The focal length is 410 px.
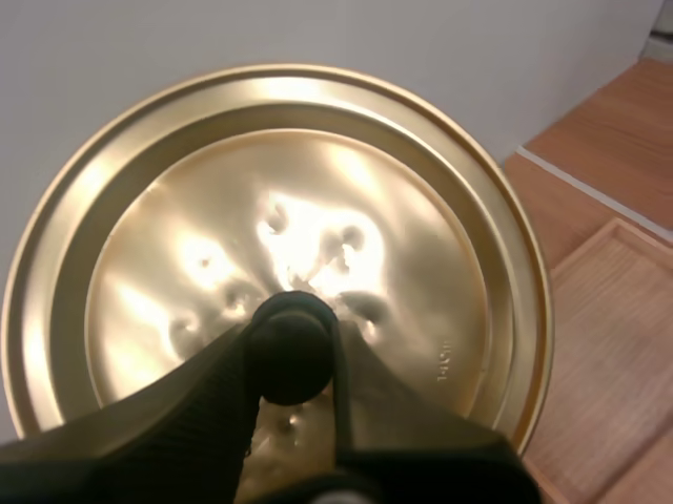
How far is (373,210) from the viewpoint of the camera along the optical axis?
14.5 cm

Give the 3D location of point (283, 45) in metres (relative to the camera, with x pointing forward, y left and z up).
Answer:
(0.245, 0.037, 0.124)

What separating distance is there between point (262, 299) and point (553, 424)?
32.2 centimetres

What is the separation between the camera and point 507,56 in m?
0.400

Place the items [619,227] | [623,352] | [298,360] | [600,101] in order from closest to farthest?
[298,360]
[623,352]
[619,227]
[600,101]

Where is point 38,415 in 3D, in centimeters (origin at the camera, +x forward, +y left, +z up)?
(12.9, 9.7, -5.3)

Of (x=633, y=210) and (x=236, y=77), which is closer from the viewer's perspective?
(x=236, y=77)

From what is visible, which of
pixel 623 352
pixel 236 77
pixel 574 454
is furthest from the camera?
pixel 623 352

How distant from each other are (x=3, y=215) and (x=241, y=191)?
0.151 metres

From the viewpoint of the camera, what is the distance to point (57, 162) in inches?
8.13

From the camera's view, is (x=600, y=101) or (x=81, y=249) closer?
(x=81, y=249)

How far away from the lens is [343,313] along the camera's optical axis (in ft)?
0.464

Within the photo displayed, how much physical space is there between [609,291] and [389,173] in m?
0.366

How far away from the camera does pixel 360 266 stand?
0.473ft

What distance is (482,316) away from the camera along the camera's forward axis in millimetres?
145

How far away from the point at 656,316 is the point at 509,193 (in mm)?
356

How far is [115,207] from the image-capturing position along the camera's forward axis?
0.456 feet

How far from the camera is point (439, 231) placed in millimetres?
146

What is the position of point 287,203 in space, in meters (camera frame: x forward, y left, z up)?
(0.144, 0.020, 0.017)

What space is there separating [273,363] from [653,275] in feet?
1.446

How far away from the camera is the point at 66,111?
0.641ft

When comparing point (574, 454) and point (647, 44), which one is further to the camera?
point (647, 44)

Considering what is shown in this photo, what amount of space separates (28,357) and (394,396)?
12.3 cm
